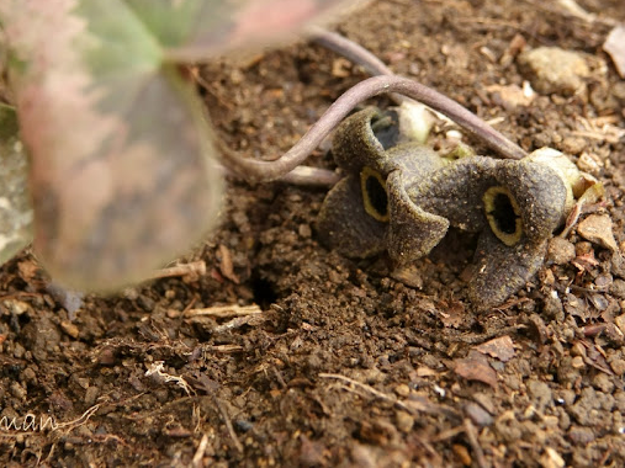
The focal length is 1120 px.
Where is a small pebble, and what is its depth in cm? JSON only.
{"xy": [555, 70], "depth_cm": 20.7}
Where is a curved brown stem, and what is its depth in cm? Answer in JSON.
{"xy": [347, 108], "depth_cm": 18.1}
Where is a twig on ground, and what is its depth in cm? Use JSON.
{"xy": [369, 391], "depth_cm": 16.1}
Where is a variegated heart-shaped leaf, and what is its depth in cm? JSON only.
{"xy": [130, 53], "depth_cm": 14.2}
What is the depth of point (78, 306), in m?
0.189
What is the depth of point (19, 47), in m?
0.149
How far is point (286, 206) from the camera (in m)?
0.202
